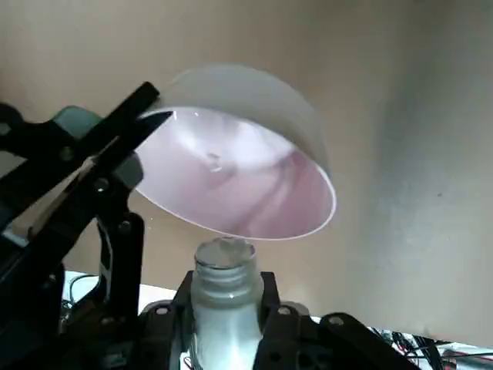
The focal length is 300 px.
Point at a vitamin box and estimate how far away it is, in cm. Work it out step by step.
Pixel: (223, 296)
Edges: (192, 303), (259, 303)
Size in pixels = 259 - 192 = 67 px
Real size ≈ 2.7 cm
Distance from the camera = focal length × real size / size in pixels = 300 × 2.7 / 67 = 12.1 cm
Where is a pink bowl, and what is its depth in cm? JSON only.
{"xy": [235, 174], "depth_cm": 20.7}
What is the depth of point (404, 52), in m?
0.279
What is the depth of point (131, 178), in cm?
11.6
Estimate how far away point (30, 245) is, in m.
0.098
